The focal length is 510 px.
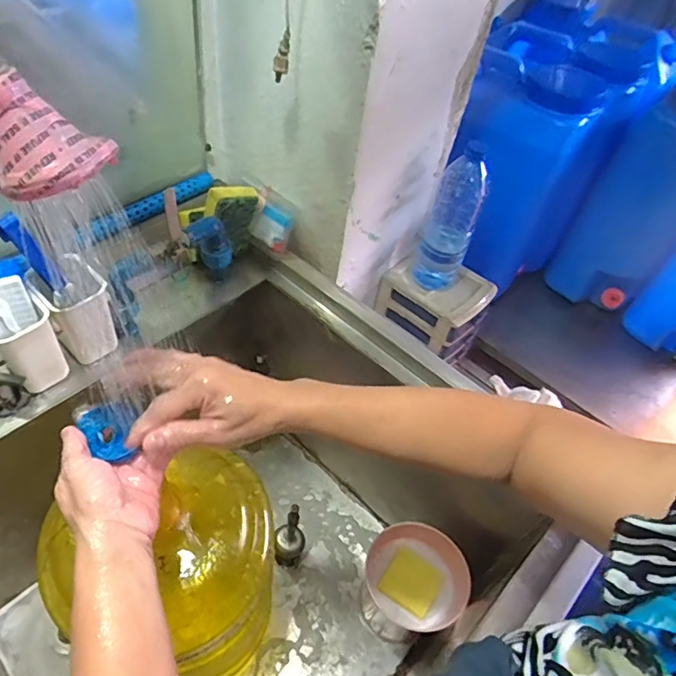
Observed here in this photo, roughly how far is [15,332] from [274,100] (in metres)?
0.440

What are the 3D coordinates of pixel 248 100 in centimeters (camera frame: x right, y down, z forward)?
(-12.7, -32.9, 72.6)

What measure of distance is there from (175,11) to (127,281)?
0.395 m

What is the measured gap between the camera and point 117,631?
0.303m

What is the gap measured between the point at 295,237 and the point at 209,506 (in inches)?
17.40

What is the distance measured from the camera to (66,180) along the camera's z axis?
0.266 metres

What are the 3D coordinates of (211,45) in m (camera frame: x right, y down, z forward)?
(-0.176, -0.400, 0.715)

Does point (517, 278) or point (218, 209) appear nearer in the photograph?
point (218, 209)

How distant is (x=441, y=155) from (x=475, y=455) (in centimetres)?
57.5

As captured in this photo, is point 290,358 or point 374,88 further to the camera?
point 290,358

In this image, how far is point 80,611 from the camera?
1.009ft

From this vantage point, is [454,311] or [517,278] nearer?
[454,311]

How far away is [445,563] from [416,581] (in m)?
0.054

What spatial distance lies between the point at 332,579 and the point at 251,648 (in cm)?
18.1

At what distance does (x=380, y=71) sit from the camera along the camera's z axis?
0.602 meters

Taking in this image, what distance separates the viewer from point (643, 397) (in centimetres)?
108.9

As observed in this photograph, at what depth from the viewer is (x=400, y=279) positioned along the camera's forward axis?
941mm

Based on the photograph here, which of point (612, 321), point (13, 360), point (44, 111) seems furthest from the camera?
point (612, 321)

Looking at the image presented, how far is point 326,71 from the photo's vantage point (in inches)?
24.35

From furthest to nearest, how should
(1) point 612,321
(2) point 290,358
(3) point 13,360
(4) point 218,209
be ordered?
(1) point 612,321 > (2) point 290,358 > (4) point 218,209 > (3) point 13,360

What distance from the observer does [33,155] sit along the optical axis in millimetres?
258

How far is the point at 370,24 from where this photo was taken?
54.8 cm

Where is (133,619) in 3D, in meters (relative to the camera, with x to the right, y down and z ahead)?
(-0.134, 0.185, 0.313)
